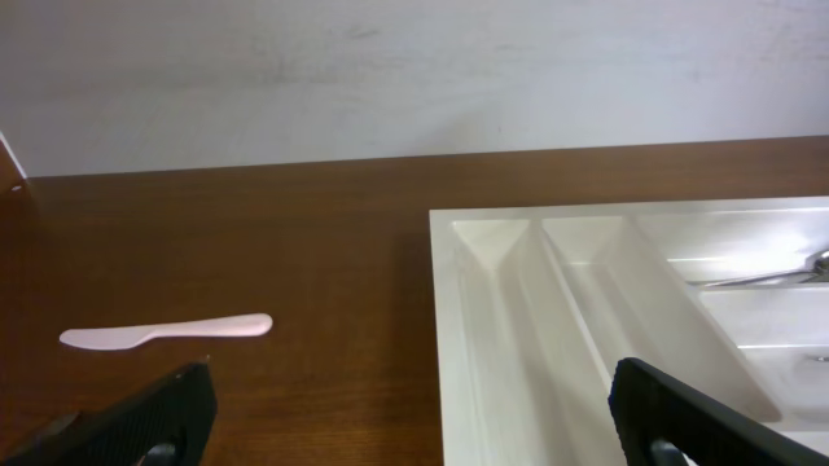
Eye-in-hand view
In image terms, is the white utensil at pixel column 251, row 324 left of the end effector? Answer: yes
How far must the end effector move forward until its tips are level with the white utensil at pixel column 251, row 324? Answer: 202mm
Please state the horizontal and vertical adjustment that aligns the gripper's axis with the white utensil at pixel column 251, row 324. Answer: left 133mm, down 143mm
